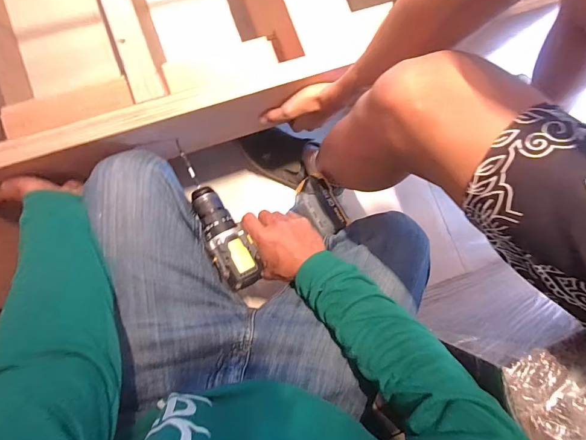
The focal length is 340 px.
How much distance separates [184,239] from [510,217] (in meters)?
0.389

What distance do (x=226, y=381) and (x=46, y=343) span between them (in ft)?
0.637

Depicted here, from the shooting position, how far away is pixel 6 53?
679 millimetres

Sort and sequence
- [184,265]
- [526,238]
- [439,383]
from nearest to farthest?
[526,238]
[439,383]
[184,265]

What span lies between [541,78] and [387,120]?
442mm

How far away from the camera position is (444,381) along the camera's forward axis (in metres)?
0.354

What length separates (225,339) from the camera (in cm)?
45.0

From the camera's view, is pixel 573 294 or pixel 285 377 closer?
pixel 573 294

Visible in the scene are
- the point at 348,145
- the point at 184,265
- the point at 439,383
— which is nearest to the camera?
the point at 439,383

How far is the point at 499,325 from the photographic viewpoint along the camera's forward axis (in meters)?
0.436

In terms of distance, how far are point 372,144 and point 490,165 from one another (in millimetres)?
123

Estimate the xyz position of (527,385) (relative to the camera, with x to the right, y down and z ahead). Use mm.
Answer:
(236, 166, 342)

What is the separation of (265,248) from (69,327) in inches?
9.77

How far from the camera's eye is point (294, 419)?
33.2cm

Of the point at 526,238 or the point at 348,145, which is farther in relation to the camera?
the point at 348,145

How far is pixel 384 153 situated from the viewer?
354 mm

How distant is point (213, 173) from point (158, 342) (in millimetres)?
399

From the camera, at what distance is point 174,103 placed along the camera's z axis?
0.489 meters

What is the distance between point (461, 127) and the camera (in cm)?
28.0

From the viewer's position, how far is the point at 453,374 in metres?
0.358

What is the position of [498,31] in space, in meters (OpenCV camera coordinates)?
(0.373, -0.340, 0.610)

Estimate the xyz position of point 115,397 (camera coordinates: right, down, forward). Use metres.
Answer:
(-0.161, 0.161, 0.315)

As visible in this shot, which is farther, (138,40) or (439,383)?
(138,40)
